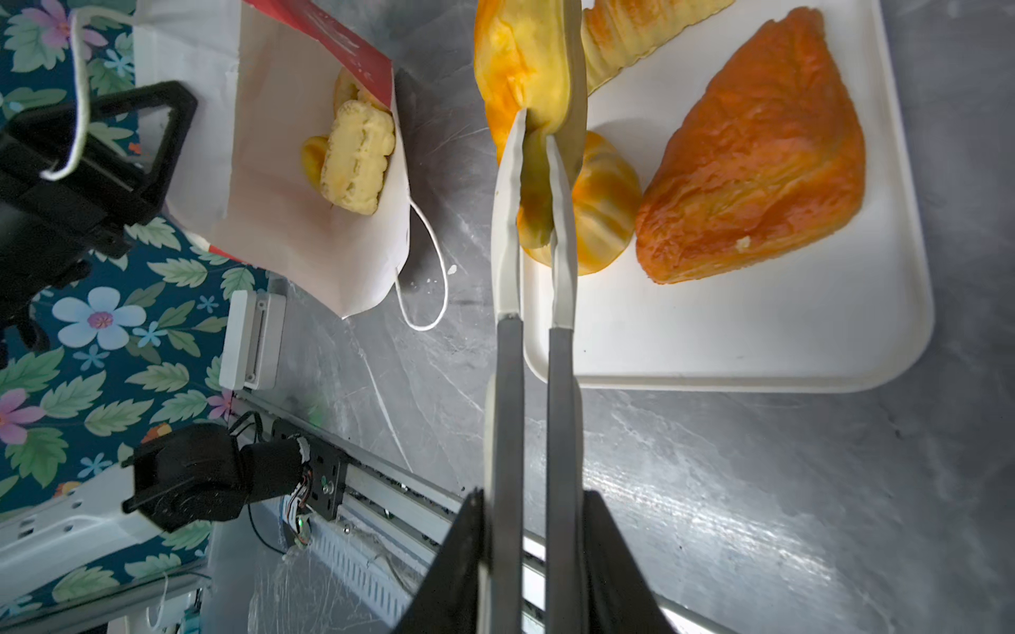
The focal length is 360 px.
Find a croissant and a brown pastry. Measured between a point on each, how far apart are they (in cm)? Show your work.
Croissant: pixel (625, 27), depth ≈ 23.6 cm
Brown pastry: pixel (756, 186), depth ≈ 17.2 cm
Offset across the image ≈ 12.7 cm
Depth offset = 23.6 - 17.2 = 6.4 cm
Distance = √(offset across the image² + depth offset²) = √(12.7² + 6.4²) = 14.2 cm
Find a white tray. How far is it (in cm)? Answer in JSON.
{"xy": [819, 320], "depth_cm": 18.0}
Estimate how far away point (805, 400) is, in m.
0.18
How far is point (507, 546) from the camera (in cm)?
7.3
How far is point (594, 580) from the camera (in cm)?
6.9
